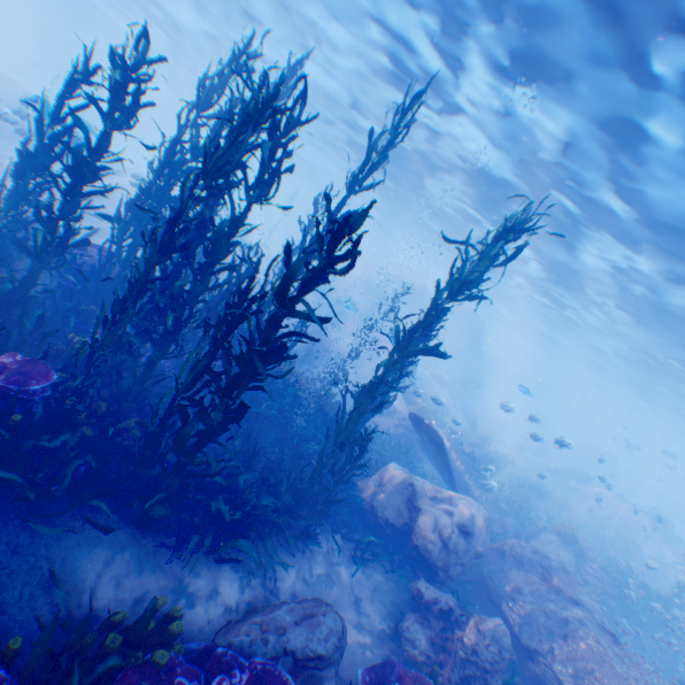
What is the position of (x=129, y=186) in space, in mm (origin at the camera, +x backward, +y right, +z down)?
(-24026, -13726, -10028)

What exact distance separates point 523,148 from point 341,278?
21090mm

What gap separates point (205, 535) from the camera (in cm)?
611

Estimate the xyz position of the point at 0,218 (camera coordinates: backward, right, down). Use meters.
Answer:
(-7.15, -6.54, -2.36)

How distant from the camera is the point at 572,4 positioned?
831cm

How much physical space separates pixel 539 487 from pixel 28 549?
2758 cm

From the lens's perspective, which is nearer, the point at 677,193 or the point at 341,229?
the point at 341,229

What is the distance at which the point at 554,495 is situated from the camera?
2444cm

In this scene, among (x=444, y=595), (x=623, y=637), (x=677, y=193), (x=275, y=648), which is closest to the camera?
(x=275, y=648)

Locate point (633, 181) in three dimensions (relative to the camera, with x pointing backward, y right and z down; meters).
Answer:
(-11.90, 9.45, -5.22)

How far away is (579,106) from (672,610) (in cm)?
1960

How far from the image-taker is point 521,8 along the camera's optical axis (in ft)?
30.2

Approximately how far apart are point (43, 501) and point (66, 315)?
4.17 metres

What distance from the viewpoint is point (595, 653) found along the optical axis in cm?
750

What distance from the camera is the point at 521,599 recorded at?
8.92 metres

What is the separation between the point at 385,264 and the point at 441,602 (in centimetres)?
3575

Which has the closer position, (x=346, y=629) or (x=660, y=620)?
(x=346, y=629)

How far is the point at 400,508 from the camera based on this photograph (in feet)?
30.9

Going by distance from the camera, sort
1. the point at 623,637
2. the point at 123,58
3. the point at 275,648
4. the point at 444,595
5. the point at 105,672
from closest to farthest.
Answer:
the point at 105,672 → the point at 275,648 → the point at 123,58 → the point at 444,595 → the point at 623,637

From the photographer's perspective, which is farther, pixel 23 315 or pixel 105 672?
pixel 23 315

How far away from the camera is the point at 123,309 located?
5373mm

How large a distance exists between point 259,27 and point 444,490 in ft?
76.2

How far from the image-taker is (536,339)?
159 feet
